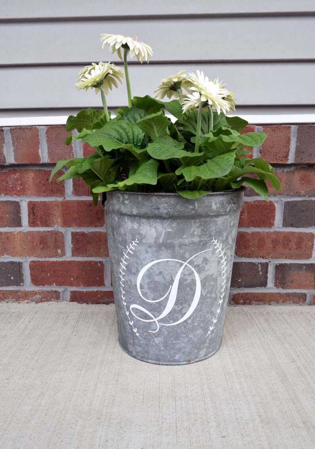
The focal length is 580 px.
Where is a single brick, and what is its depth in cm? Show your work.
Position in the image: (67, 273)
Opposite edges: (30, 271), (103, 274)
Span in pixels = sqrt((103 - 30)**2 + (274 - 271)**2) = 73 px
Physical span ~ 17.1 cm
Depth = focal length * physical span / span in pixels = 580 * 17.1 / 73 = 135.9 cm
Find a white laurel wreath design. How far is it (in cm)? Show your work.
Position in the image: (223, 289)
Opposite edges: (120, 282), (225, 279)
Span in pixels = sqrt((225 - 120)**2 + (282 - 279)**2) = 105 px
Physical span ~ 19.7 cm
Depth = focal length * physical span / span in pixels = 580 * 19.7 / 105 = 108.8 cm
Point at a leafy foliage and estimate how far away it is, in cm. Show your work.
Position in the image: (165, 153)
Opposite edges: (66, 141), (270, 165)
Span in pixels = sqrt((270 - 66)**2 + (165 - 141)**2) = 205 px
Physical span ~ 36.5 cm
Depth = focal length * physical span / span in pixels = 580 * 36.5 / 205 = 103.3 cm
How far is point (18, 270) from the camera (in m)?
1.368
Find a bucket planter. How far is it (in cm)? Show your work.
Position in the image: (168, 202)
Opposite edges: (147, 45), (183, 362)
Span in pixels = sqrt((183 - 147)**2 + (362 - 45)**2) = 319 px
Physical span ~ 58.1 cm
Depth = focal length * physical span / span in pixels = 580 * 58.1 / 319 = 105.6 cm
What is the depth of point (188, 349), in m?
1.098
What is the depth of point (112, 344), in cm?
117.8
